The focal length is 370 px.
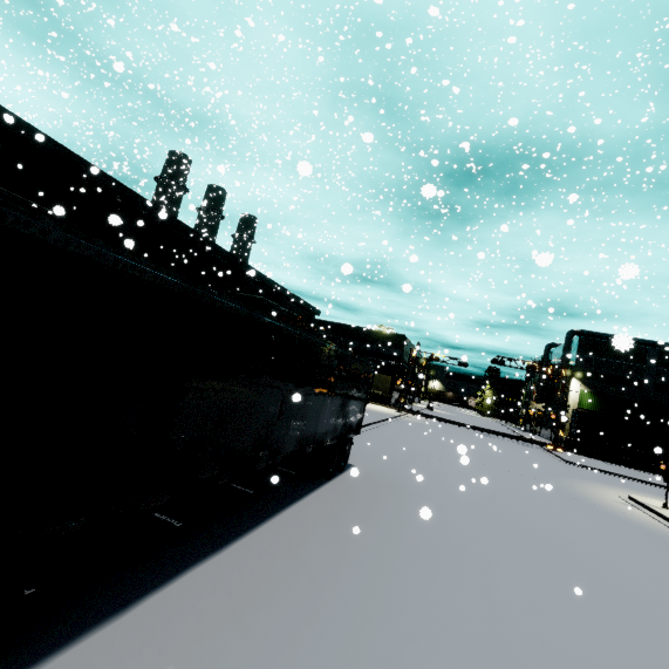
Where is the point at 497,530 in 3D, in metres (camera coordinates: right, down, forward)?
(4.61, 5.53, 10.61)

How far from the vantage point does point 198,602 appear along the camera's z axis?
5.07m

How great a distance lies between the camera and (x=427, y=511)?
4845 mm

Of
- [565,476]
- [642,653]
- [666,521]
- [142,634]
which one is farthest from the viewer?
[565,476]

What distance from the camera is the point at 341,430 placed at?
40.0 ft

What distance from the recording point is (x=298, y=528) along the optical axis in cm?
792

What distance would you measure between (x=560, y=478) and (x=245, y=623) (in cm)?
2399

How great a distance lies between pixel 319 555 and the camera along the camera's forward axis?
6.98 meters

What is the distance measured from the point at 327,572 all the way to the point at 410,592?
1.44 m

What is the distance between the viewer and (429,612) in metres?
5.97

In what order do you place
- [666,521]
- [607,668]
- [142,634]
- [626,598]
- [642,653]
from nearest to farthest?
[142,634] < [607,668] < [642,653] < [626,598] < [666,521]

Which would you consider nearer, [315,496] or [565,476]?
[315,496]

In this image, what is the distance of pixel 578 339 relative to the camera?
164 feet

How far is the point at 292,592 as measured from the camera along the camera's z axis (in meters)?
5.73

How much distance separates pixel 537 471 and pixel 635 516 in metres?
6.99

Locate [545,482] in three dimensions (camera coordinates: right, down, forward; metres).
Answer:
(11.54, 8.09, 20.36)

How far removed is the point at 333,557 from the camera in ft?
23.2

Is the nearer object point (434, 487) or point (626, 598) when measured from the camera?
point (626, 598)

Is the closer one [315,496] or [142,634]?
[142,634]

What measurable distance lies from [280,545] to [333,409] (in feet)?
14.3

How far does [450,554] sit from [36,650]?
7.22 meters

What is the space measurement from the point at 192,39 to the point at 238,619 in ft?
36.3

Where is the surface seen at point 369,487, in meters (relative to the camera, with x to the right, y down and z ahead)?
(1.14, 4.88, 12.00)
